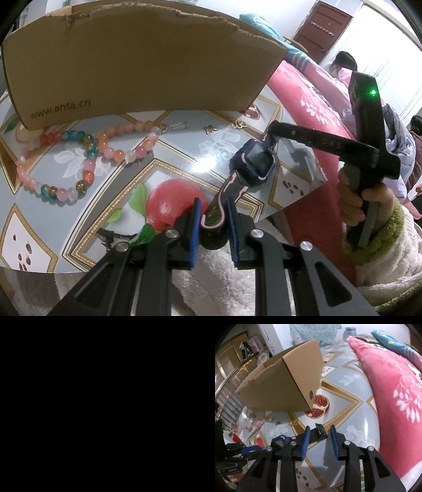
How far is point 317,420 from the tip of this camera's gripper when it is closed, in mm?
23

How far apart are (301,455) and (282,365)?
0.337 feet

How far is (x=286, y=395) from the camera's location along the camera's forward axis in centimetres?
12.9

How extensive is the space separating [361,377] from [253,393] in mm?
261

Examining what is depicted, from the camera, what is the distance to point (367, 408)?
123 mm

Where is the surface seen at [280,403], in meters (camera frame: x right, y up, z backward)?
(-0.085, 0.012, -0.154)

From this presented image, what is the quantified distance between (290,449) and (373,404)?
0.150 meters

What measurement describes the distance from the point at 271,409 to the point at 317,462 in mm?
171

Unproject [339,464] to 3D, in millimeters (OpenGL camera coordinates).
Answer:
(26, -78, -90)

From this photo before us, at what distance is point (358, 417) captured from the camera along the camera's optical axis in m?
0.118

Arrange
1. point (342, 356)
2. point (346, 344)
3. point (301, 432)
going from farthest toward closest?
point (346, 344)
point (342, 356)
point (301, 432)

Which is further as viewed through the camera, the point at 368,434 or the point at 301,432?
the point at 301,432

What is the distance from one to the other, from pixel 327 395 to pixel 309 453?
11.8cm

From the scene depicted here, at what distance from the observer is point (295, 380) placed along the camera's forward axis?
10.1cm

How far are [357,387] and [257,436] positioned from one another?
0.904ft

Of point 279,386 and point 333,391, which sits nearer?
point 279,386

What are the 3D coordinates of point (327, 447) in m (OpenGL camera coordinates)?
(0.010, -0.058, -0.110)

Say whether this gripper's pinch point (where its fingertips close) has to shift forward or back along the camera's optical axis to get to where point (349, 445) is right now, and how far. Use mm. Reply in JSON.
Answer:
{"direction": "back", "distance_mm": 58}

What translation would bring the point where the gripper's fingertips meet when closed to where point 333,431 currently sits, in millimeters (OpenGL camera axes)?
(16, 8, 31)

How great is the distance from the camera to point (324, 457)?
0.102m

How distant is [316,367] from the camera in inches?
7.21

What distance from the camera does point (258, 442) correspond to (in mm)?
143

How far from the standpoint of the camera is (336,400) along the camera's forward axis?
153 mm

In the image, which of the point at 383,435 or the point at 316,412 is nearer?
the point at 383,435

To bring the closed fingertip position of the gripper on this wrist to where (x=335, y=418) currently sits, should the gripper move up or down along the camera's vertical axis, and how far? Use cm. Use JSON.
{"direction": "up", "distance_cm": 2.1}

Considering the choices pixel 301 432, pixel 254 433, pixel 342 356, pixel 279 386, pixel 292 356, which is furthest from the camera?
pixel 342 356

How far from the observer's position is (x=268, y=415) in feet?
0.621
